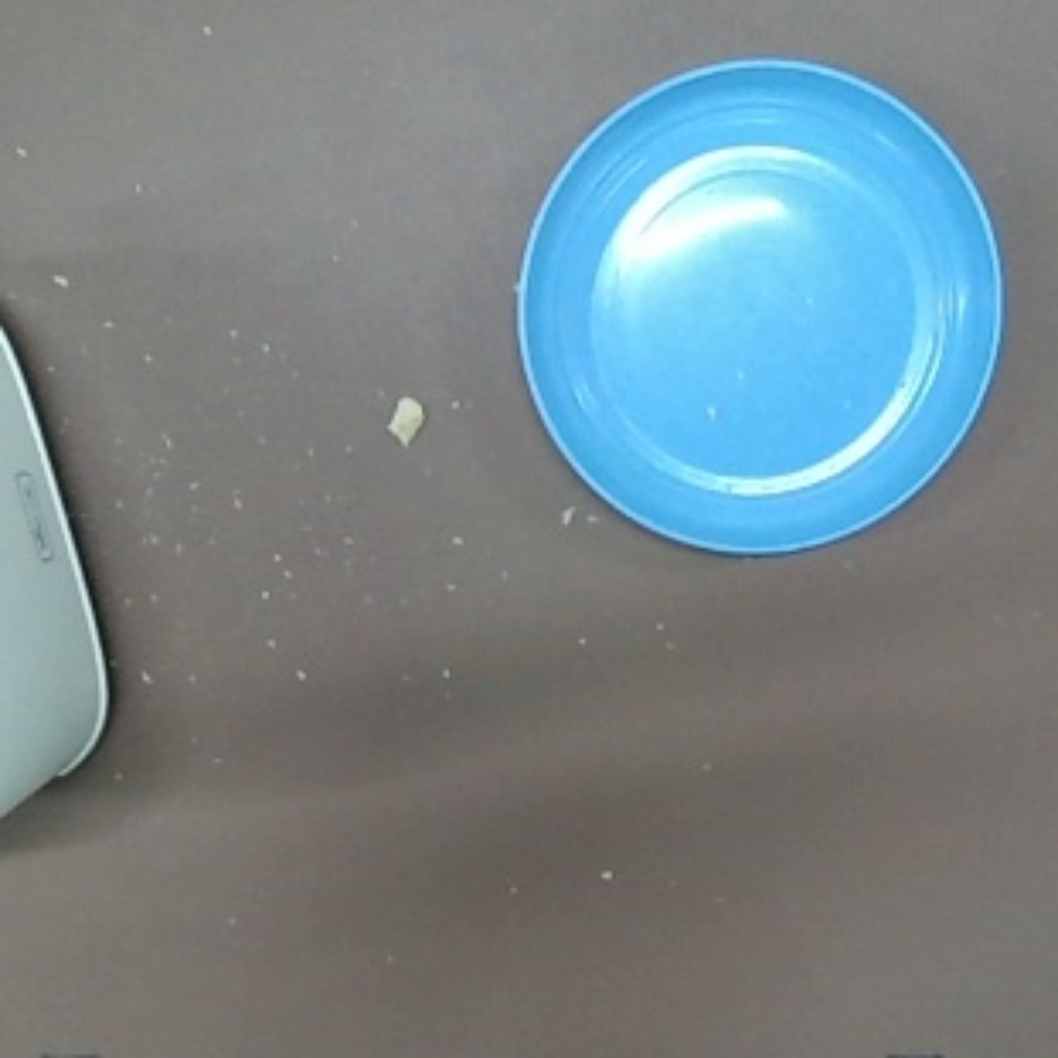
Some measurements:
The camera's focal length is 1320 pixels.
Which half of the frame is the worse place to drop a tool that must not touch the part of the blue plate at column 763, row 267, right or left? right
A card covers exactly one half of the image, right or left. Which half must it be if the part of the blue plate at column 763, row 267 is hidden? right
